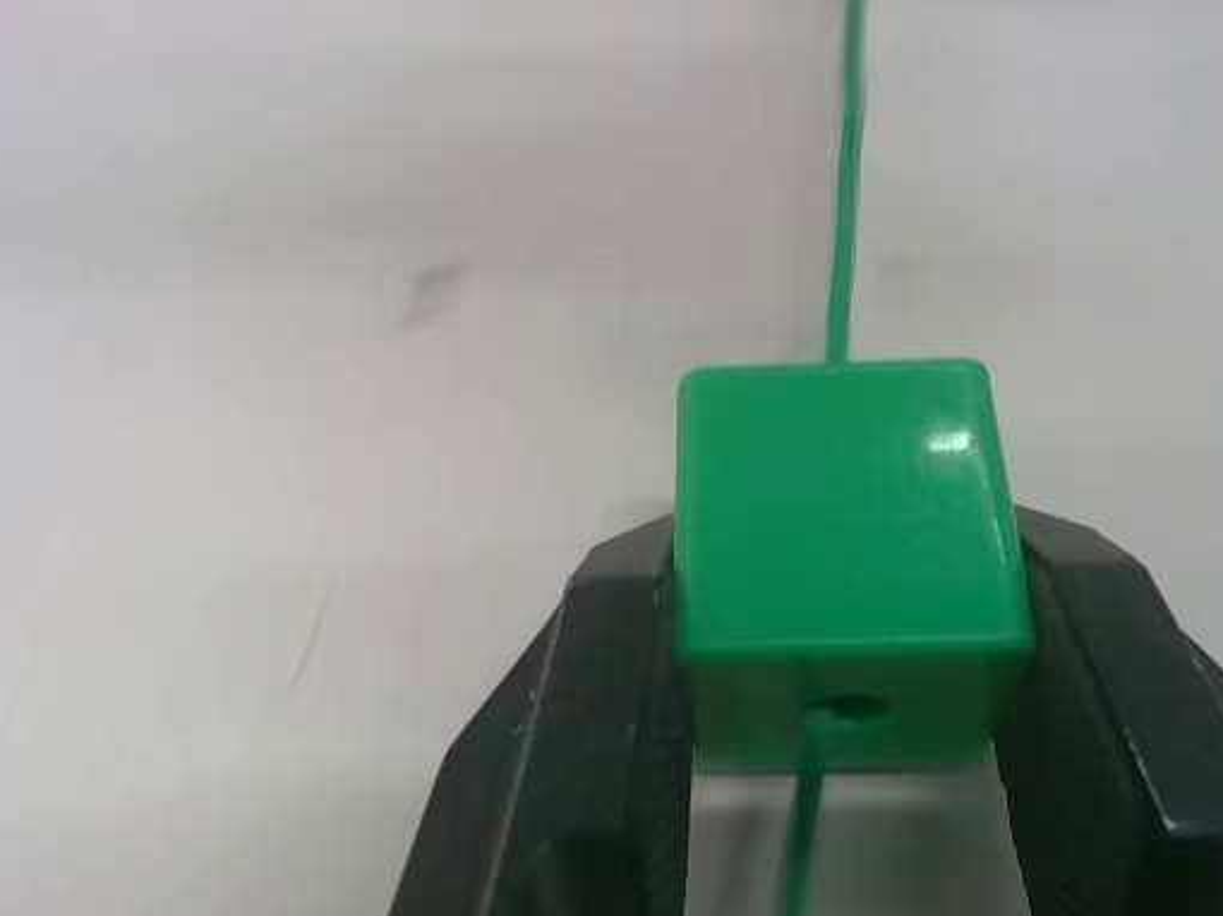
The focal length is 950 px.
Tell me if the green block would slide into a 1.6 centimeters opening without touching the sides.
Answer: No
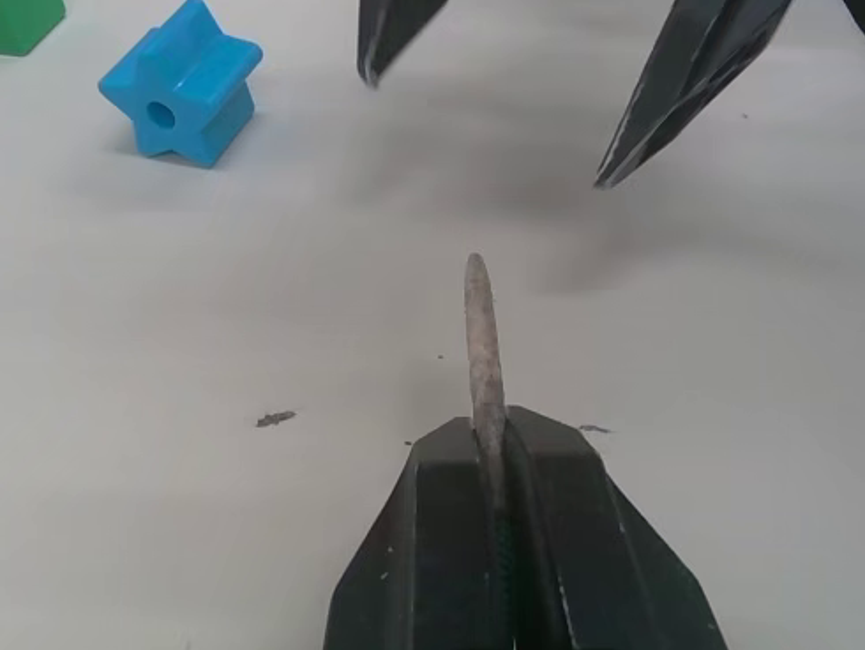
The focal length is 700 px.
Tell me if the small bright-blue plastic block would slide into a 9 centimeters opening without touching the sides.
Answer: Yes
